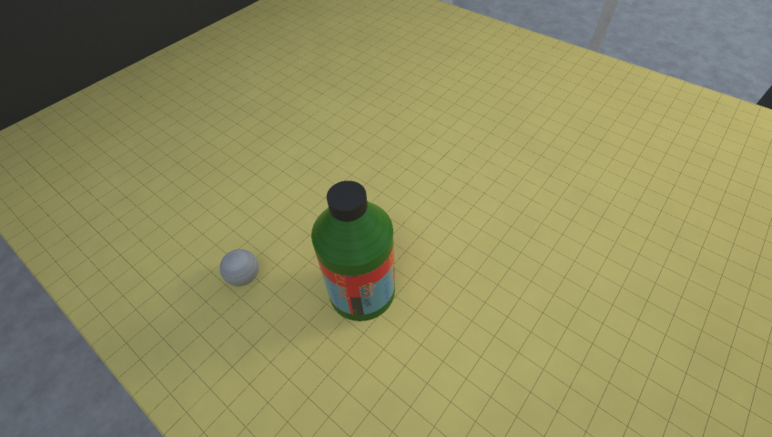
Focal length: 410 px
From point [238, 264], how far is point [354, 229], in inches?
Approx. 6.3 inches.

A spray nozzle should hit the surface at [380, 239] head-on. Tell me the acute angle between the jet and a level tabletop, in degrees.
Approx. 35°.

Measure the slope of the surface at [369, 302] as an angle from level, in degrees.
Approx. 90°.

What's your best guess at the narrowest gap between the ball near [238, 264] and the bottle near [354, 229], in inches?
Approx. 2.9 inches.

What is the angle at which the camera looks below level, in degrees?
Approx. 53°.

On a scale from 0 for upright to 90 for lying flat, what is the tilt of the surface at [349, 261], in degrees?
Approx. 34°.

